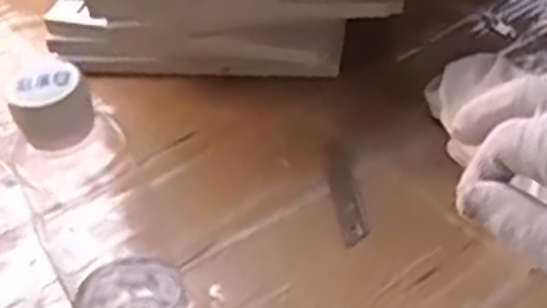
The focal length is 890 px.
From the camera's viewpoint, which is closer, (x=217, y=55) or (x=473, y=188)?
(x=473, y=188)

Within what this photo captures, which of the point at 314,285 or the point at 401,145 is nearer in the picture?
the point at 314,285

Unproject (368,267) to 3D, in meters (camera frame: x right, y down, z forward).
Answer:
(0.057, 0.069, 0.536)

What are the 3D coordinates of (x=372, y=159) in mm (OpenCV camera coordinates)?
(68, 4, 612)

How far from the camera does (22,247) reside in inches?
22.13

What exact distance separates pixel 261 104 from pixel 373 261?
182mm

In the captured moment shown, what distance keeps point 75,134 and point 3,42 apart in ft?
1.312

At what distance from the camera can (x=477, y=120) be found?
0.413 metres

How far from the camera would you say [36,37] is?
0.741m

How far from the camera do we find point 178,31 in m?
0.679

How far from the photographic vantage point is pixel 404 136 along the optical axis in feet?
2.050

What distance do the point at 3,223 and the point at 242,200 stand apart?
151 millimetres

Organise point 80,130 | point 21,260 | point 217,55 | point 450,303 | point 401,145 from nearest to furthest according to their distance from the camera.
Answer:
point 80,130, point 450,303, point 21,260, point 401,145, point 217,55

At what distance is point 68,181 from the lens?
59.4cm

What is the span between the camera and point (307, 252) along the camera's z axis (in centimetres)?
54.7

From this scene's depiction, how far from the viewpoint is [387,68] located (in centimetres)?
72.1

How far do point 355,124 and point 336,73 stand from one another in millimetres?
61

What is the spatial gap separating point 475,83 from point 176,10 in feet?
0.740

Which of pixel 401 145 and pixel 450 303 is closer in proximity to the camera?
pixel 450 303

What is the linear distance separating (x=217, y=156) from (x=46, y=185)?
114 millimetres

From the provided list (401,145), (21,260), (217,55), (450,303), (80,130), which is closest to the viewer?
(80,130)

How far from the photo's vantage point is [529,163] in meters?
0.370

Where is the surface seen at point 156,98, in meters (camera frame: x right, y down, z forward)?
(-0.087, -0.041, 0.685)
